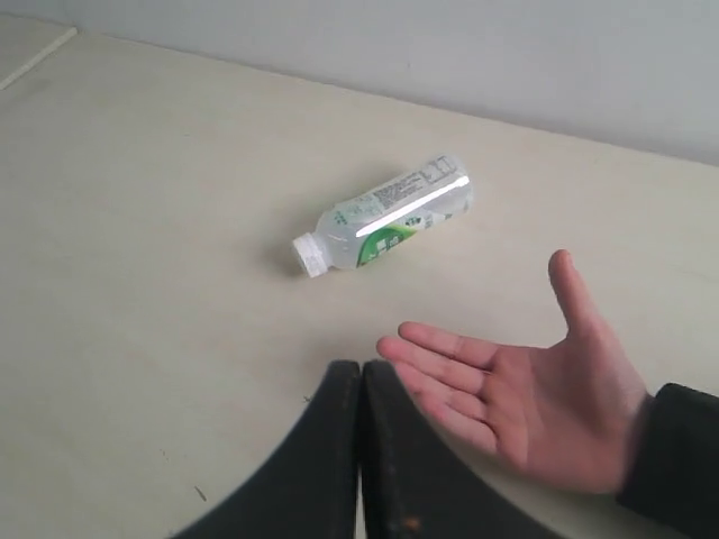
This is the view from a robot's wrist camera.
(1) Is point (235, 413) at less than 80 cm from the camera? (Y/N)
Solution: Y
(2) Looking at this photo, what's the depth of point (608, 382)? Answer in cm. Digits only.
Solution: 32.6
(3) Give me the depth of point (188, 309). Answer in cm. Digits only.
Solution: 53.6
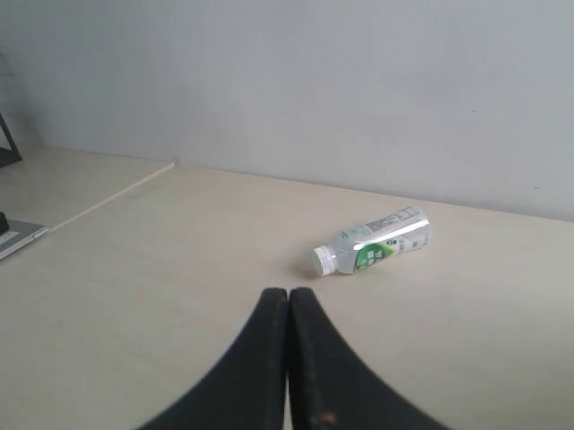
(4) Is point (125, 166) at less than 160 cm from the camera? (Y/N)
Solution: Y
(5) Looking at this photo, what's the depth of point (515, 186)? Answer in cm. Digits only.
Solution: 71.4
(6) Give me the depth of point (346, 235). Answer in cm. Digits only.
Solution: 62.6
